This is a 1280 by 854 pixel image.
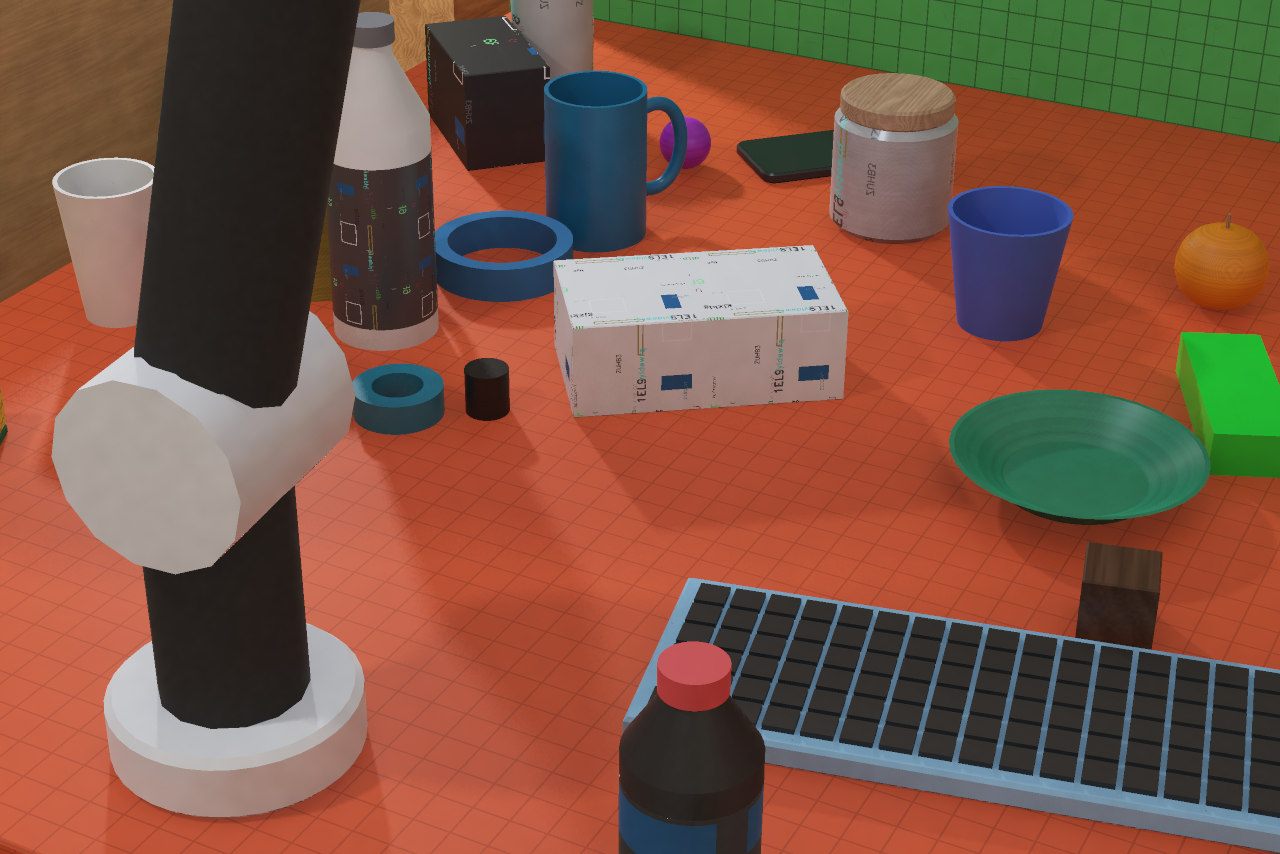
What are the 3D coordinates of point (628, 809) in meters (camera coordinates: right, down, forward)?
(-0.005, 0.158, 0.900)

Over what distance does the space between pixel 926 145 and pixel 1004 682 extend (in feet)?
1.813

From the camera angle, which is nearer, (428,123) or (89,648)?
(89,648)

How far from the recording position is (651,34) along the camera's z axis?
1.951 meters

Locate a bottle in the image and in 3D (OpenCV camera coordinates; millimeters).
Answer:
(382,202), at (-161, -141, 1367)

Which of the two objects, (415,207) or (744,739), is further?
(415,207)

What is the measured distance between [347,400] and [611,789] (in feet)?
0.729

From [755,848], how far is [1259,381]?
57.1 cm

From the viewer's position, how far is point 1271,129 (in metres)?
1.737

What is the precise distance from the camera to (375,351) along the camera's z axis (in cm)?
141.7

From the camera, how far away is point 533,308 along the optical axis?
1473mm

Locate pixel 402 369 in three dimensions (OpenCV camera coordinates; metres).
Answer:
(-0.147, -0.036, 1.356)

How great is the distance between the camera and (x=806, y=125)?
5.789ft

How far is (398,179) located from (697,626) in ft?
1.302

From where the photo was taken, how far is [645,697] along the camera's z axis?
1.072m

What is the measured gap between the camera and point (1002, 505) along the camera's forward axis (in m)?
1.258

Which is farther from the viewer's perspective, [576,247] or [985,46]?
[985,46]

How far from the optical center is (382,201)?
4.483ft
